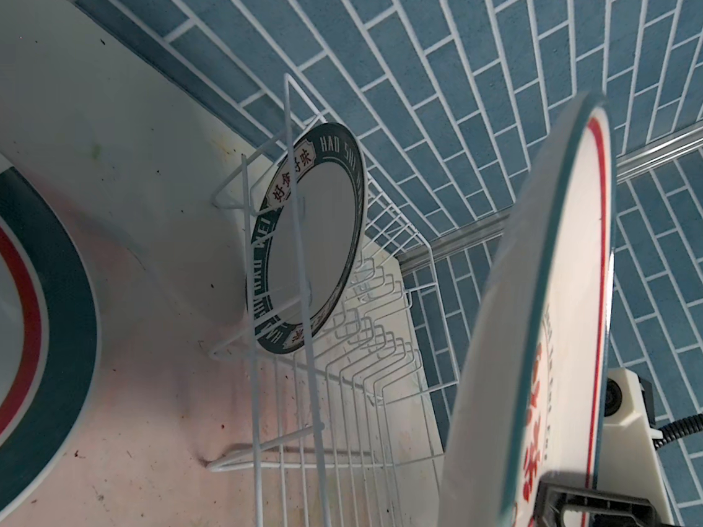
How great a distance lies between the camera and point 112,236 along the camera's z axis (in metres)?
0.322

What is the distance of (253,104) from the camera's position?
0.522 m

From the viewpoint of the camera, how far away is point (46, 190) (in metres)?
0.298

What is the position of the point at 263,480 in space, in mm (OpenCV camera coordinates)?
(-70, 169, 345)

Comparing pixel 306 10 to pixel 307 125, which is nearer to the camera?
pixel 306 10

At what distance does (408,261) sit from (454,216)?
13.9 centimetres

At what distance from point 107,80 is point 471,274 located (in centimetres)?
64.1

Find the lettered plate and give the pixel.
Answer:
(563, 291)

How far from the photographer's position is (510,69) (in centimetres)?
52.3

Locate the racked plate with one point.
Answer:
[313, 240]

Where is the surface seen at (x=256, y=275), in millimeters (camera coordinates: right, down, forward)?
(-87, 14, 416)

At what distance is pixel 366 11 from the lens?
1.444 ft

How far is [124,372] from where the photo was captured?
0.288 m

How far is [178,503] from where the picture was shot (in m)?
0.280

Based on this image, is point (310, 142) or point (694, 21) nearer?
point (310, 142)

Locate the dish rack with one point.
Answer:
(352, 356)

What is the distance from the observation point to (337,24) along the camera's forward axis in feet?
1.471

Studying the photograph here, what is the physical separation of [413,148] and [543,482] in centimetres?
53.2

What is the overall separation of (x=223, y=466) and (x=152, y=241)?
0.552ft

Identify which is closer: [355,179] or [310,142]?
[355,179]
